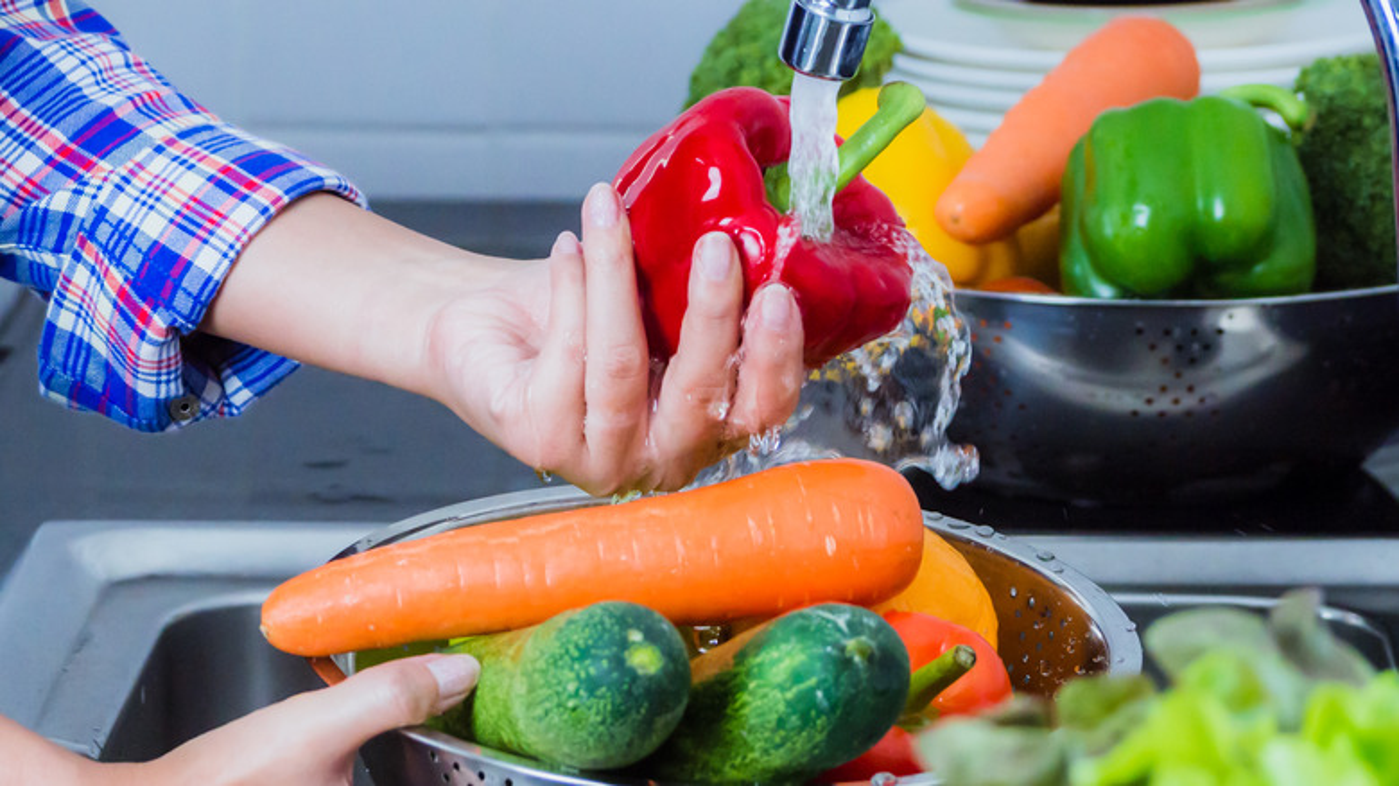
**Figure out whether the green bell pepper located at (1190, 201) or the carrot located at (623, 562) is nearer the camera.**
Going with the carrot.

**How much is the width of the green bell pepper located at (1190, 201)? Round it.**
Just about 9 centimeters.

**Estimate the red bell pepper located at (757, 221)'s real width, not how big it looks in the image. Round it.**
Just about 9 centimeters.

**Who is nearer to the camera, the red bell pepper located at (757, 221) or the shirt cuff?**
The red bell pepper, I think.

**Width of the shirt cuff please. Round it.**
Just about 11 centimeters.

